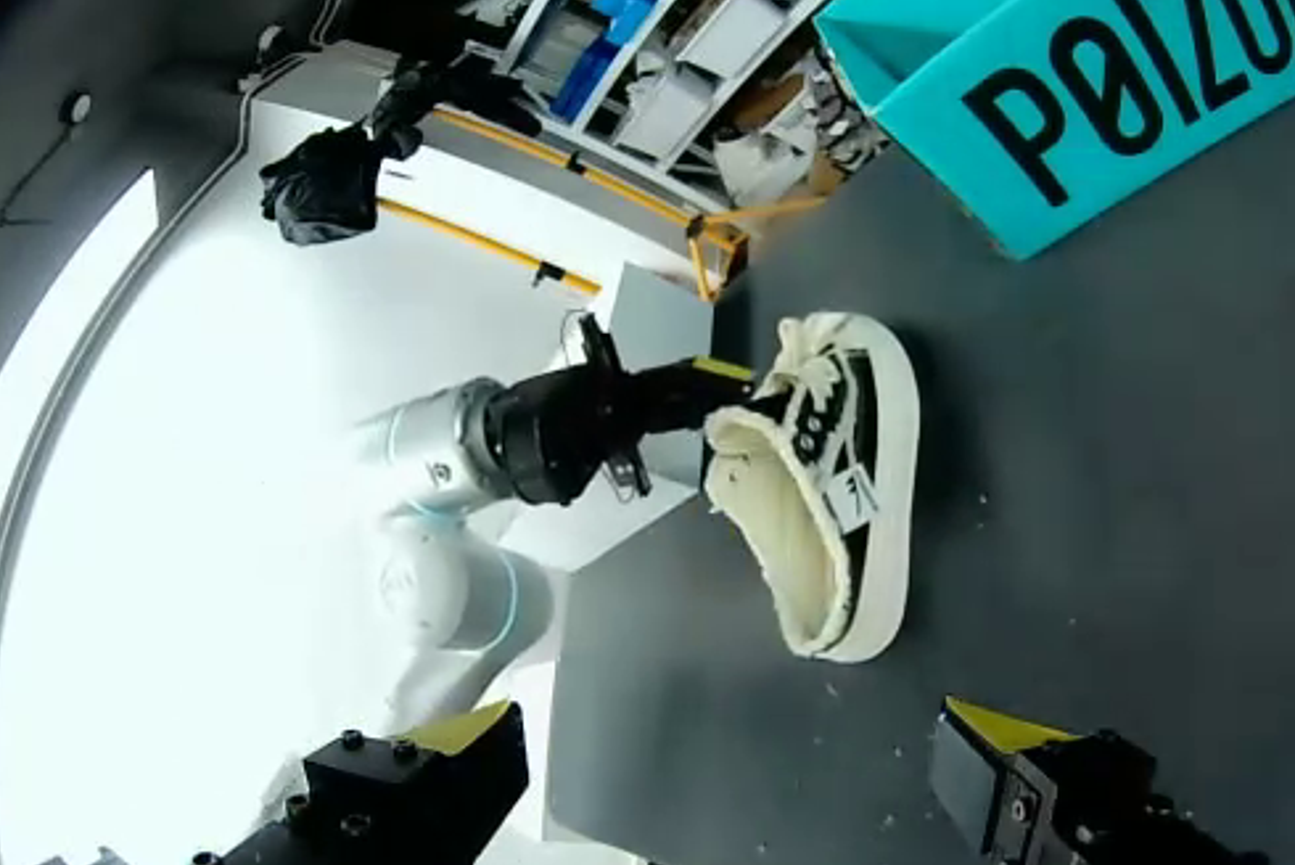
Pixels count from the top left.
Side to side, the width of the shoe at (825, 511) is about 5.6 inches.
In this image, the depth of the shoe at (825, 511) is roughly 12.6 inches.
